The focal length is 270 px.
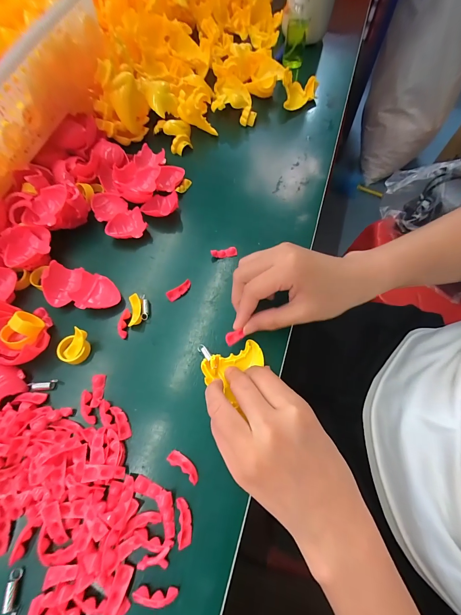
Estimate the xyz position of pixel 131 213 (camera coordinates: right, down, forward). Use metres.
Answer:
(-0.115, -0.110, 0.317)

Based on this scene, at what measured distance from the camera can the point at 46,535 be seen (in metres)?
0.191

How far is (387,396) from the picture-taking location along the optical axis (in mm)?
297

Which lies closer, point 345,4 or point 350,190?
point 345,4

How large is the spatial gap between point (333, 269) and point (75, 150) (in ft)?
1.134

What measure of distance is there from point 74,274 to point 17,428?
0.147m

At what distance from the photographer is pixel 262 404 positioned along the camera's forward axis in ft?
0.596

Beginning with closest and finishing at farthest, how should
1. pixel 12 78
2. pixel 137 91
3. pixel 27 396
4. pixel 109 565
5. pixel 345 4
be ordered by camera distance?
pixel 109 565, pixel 27 396, pixel 12 78, pixel 137 91, pixel 345 4

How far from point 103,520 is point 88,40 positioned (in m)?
0.481

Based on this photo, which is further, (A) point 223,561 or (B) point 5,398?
(B) point 5,398

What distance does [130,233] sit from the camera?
0.308m

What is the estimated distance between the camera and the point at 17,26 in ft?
0.979

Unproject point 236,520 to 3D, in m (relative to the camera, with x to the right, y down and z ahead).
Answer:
(0.005, 0.166, 0.211)

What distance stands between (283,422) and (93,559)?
0.532 ft

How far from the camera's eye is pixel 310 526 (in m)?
0.168

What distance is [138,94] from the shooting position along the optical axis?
0.349m

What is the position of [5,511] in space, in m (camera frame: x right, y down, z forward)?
(-0.166, 0.150, 0.199)

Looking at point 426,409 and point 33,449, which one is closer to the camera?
point 33,449

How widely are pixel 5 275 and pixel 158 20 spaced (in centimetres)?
42.4

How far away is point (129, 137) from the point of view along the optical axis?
1.213 ft

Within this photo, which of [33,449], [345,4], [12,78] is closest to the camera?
[33,449]

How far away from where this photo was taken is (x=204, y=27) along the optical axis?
16.89 inches

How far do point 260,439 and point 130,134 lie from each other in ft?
1.328
